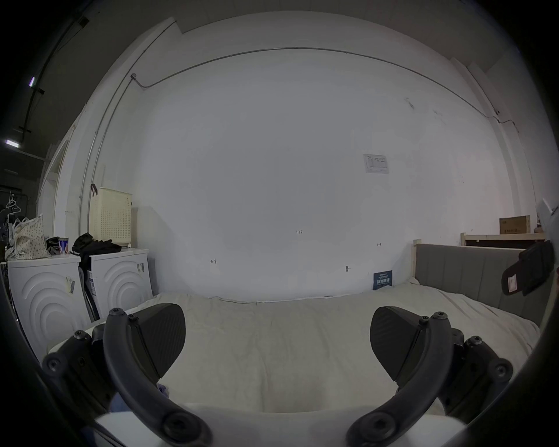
The distance between the lens and the point at <290, 170> is 46 inches.
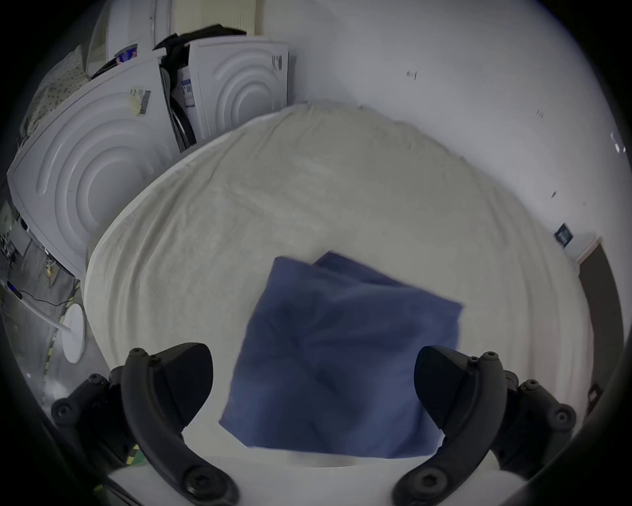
The distance between the lens and the point at <153, 233> is 9 inches.
